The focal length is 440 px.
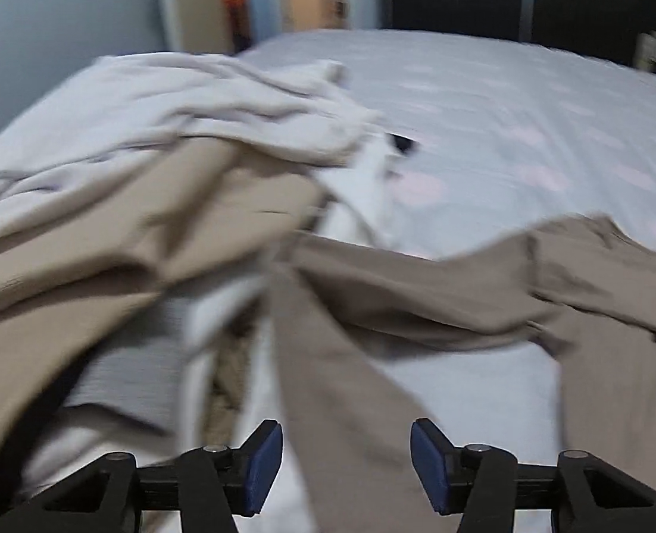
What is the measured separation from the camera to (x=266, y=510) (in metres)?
0.20

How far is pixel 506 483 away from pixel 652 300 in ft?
1.16

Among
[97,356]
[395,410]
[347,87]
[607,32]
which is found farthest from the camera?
[607,32]

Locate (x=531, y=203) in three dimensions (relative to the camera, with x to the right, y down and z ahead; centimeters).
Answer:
(22.6, -7.6, 46.0)

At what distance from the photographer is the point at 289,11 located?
3301mm

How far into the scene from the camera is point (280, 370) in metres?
0.24

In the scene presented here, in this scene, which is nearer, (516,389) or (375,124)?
(516,389)

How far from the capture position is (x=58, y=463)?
0.535 feet

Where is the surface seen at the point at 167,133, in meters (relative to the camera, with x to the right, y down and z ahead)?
(-0.105, -0.090, 0.271)

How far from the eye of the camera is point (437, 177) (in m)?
0.51

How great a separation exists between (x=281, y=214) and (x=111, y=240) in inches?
5.02

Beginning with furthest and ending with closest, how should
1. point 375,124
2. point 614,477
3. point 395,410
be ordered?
1. point 375,124
2. point 395,410
3. point 614,477

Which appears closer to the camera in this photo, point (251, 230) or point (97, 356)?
point (97, 356)

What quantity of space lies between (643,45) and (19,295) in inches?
103.63

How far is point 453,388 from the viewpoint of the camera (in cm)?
28.2

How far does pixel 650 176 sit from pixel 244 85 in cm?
57.9

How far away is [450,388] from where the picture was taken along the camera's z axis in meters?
0.28

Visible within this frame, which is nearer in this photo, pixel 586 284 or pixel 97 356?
pixel 97 356

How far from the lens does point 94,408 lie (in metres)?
0.18

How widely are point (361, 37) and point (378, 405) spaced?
129.4 cm

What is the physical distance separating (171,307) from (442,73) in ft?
2.83

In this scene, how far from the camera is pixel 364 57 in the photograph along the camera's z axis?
1.01m

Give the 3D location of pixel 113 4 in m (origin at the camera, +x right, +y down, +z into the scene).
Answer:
(-0.845, -1.065, 1.390)
